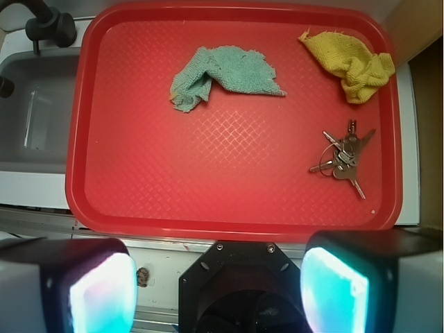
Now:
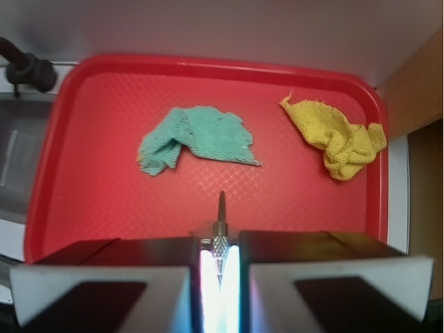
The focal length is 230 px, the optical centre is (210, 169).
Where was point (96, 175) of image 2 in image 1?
[131, 118]
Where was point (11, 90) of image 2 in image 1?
[31, 48]
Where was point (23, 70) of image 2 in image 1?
[46, 23]
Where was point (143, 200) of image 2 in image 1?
[179, 136]
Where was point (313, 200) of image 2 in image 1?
[334, 124]
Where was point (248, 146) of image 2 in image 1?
[273, 78]
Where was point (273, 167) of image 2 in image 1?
[297, 97]
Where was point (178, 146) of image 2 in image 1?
[209, 81]
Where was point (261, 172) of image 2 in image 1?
[286, 102]
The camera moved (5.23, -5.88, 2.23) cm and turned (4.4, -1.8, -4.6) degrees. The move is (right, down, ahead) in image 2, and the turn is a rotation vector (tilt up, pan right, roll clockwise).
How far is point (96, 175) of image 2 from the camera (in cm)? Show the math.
Match in image 1: (131, 118)
Lens distortion: small
Corrected for the turn = (131, 118) rotated by (-4.4, 1.8, 4.6) degrees = (144, 131)
Parallax in x = 144 − 96 = 48 px
Pixels from centre = 144 − 210 = -66 px
Depth = (focal length × move right − pixels from centre × move ahead) / parallax = (230 × 5.23 − (-66) × 2.23) / 48 = (1202.9 − (-147.18)) / 48 = 1350.08 / 48 = 28.1 cm
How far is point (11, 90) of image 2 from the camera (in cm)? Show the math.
Match in image 1: (31, 48)
Lens distortion: too large to triangulate
Depth ≈ 31.7 cm
